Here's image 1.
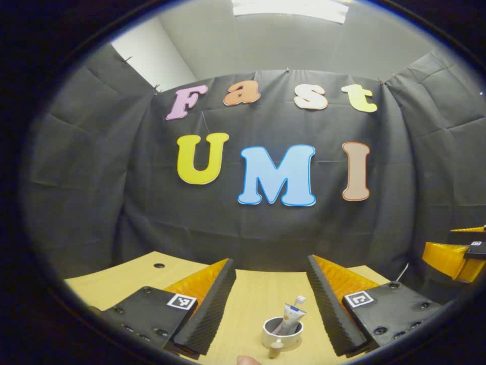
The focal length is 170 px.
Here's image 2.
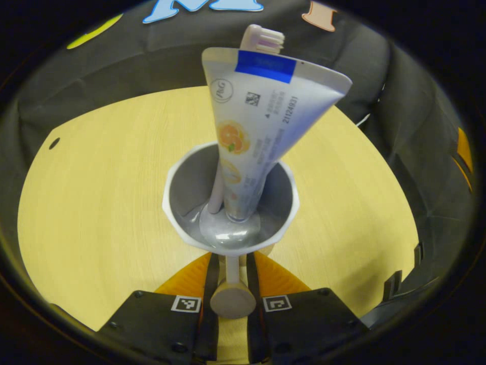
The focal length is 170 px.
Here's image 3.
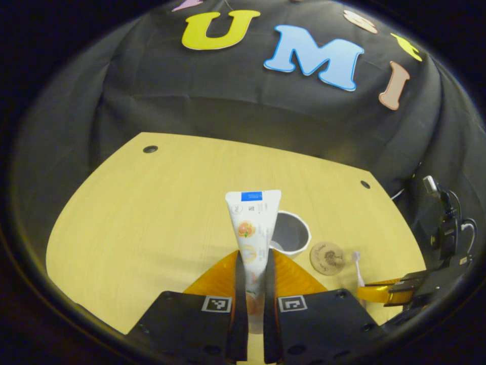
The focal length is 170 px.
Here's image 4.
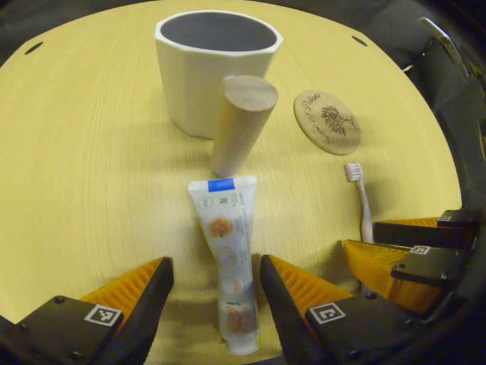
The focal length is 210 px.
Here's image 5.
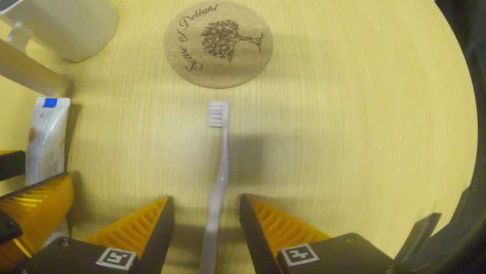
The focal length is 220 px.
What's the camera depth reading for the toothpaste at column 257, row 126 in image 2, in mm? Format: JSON {"value_mm": 58}
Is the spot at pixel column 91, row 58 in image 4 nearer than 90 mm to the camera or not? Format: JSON {"value": false}
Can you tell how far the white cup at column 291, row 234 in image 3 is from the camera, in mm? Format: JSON {"value_mm": 273}
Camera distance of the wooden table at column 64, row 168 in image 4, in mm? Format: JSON {"value_mm": 149}
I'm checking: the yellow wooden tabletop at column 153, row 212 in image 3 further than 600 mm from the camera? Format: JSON {"value": false}
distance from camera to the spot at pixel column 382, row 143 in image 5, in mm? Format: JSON {"value_mm": 154}
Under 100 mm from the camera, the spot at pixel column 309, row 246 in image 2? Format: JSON {"value": false}
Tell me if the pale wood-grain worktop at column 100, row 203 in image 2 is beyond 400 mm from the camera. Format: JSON {"value": false}
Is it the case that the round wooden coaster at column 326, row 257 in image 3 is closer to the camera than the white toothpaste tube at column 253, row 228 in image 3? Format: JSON {"value": false}
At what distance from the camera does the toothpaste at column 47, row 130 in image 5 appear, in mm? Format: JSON {"value_mm": 96}
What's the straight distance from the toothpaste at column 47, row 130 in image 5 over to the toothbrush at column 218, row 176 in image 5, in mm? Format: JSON {"value_mm": 123}
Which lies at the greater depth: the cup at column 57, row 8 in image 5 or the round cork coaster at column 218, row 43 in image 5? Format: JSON {"value": "round cork coaster"}
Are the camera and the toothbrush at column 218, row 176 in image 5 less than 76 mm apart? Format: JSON {"value": false}
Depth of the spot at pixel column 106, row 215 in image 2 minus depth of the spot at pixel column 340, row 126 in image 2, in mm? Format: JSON {"value_mm": -227}
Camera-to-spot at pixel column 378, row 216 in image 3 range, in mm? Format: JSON {"value_mm": 443}
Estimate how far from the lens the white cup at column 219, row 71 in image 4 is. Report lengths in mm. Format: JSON {"value_mm": 100}
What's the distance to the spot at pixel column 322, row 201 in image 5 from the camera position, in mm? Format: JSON {"value_mm": 145}
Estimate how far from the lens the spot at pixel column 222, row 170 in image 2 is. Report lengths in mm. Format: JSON {"value_mm": 91}
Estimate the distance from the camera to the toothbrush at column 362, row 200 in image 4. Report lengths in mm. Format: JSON {"value_mm": 210}
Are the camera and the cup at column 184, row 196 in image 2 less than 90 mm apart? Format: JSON {"value": false}
